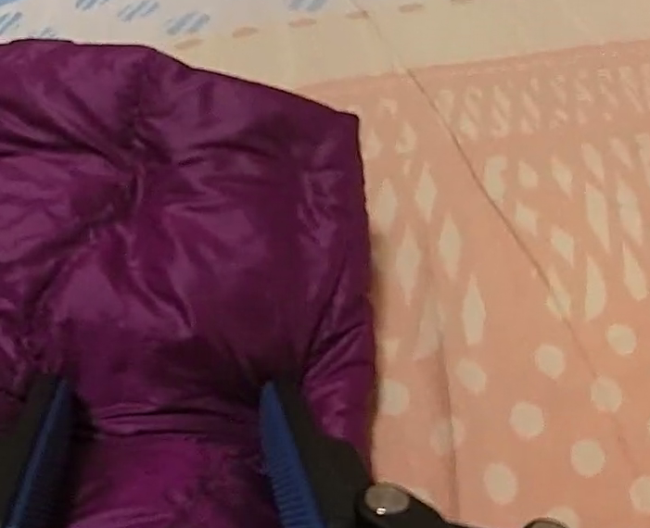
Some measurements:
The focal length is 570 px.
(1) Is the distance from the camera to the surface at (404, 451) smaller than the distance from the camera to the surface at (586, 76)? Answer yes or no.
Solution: Yes
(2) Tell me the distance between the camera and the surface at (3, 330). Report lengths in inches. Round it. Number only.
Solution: 5
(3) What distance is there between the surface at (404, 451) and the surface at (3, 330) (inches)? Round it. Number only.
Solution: 4
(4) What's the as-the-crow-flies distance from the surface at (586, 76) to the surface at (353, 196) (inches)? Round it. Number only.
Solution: 7
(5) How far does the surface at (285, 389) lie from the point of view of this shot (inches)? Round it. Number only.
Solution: 4
